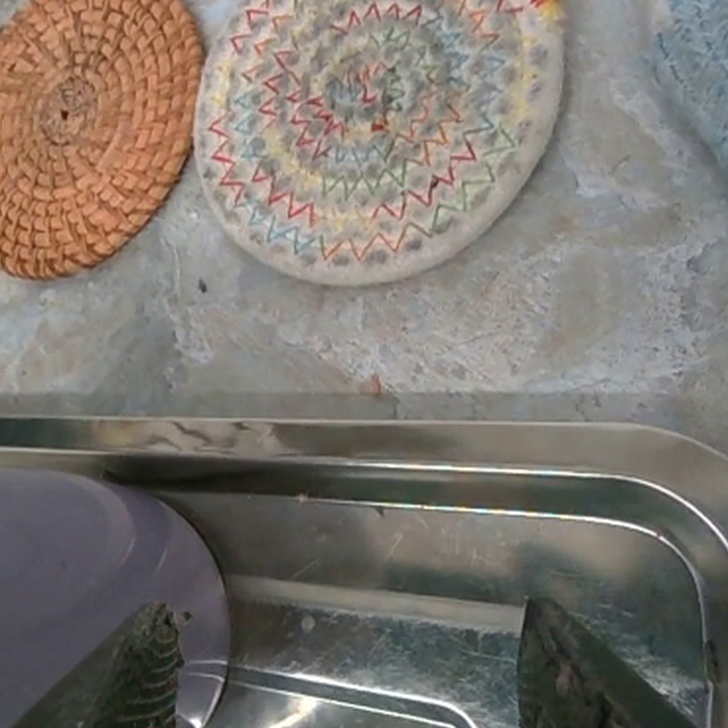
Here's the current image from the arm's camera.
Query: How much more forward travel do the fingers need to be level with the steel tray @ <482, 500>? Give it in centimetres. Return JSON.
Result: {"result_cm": 7.5}
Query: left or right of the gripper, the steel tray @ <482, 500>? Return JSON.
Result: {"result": "right"}
